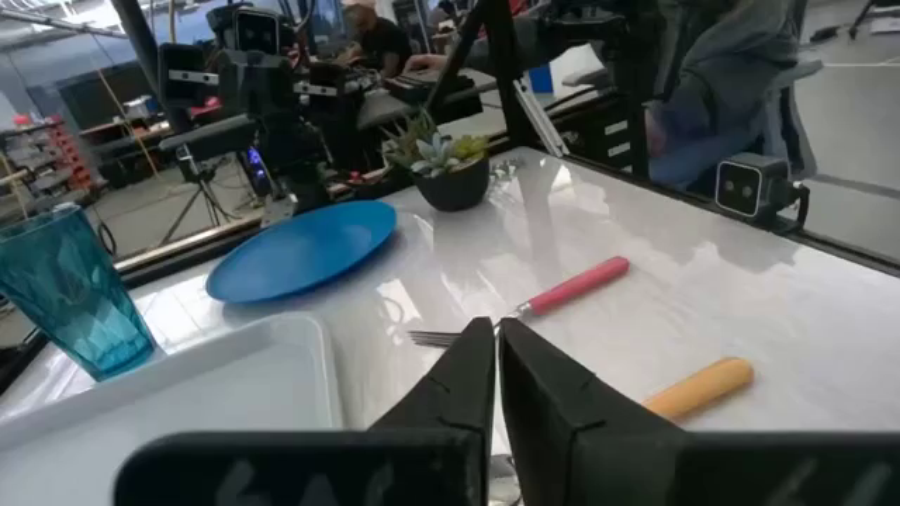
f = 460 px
Question: In a list sorted by increasing x-coordinate, would an object exactly at the image centre come before or after the tray near column 170, row 401?
Answer: after

Question: If the gripper moved left, as seen from its wrist camera, would that carry it toward the fork near column 542, row 298?
Answer: no

Question: Sliding the tray near column 170, row 401 straight sideways out of the frame, which way is the shorter trip, left or right?
Answer: left

